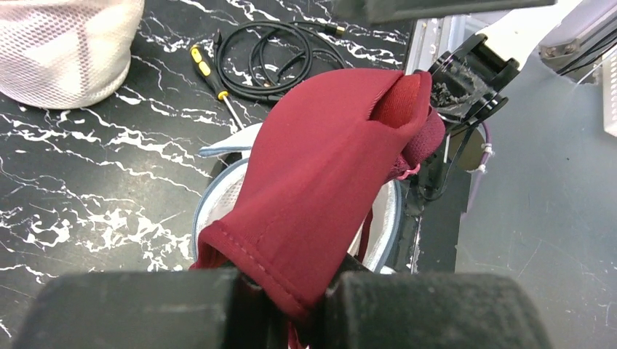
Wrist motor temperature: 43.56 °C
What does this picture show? A gripper holds a piece of dark red fabric over a black, white-veined surface with white mesh items, a coiled black cable and a screwdriver, while another robotic gripper is near the fabric on the right.
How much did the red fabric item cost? The photo can't tell us what it cost.
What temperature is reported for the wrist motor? The wrist motor temperature is reported as 43.56 °C.
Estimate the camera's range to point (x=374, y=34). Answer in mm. 532
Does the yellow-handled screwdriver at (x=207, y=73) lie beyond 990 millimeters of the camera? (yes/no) no
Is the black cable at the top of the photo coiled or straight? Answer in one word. Coiled
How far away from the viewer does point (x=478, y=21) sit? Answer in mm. 595
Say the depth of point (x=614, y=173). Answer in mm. 503
